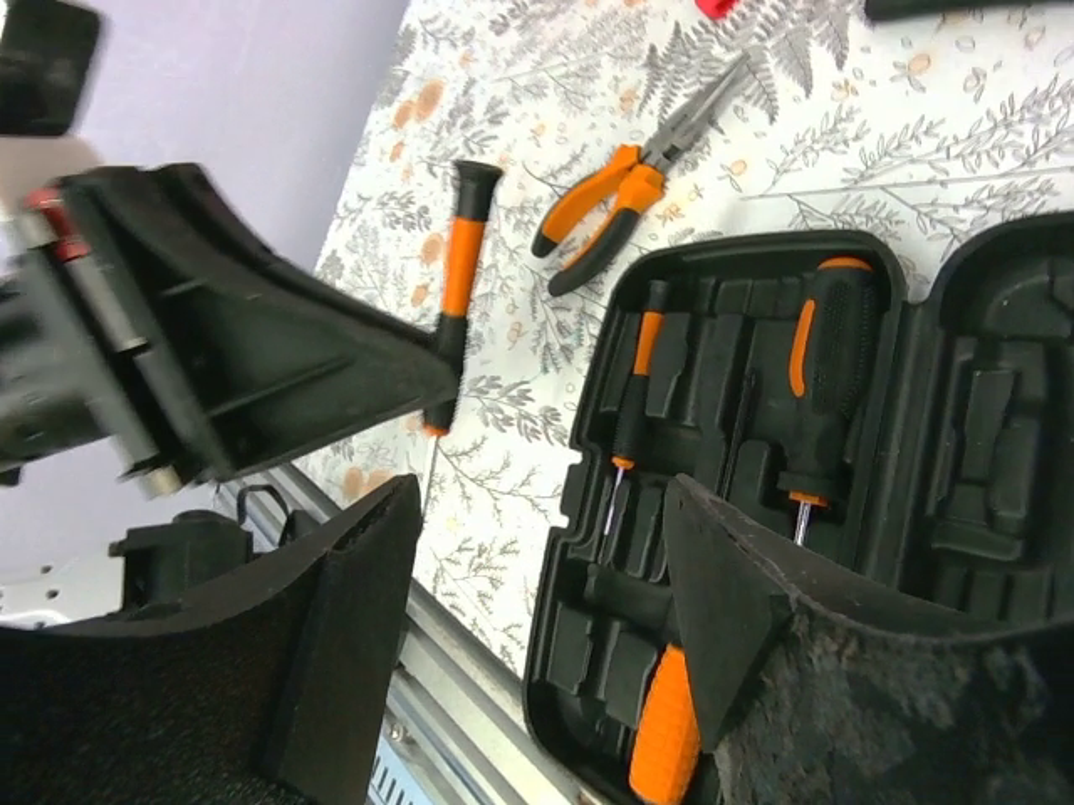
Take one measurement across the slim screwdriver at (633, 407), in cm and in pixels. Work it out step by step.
Physical size: about 12.8 cm
Opposite edges: (607, 534), (661, 280)
Size in the image = sqrt((661 - 607)^2 + (534 - 280)^2) = 260 px
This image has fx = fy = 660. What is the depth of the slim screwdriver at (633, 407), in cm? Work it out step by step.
Depth = focal length * physical size / size in the image = 660 * 12.8 / 260 = 32.5 cm
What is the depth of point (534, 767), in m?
0.35
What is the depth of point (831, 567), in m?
0.09
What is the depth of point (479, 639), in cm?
40.1
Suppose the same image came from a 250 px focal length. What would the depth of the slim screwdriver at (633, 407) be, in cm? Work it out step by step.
Depth = focal length * physical size / size in the image = 250 * 12.8 / 260 = 12.3 cm
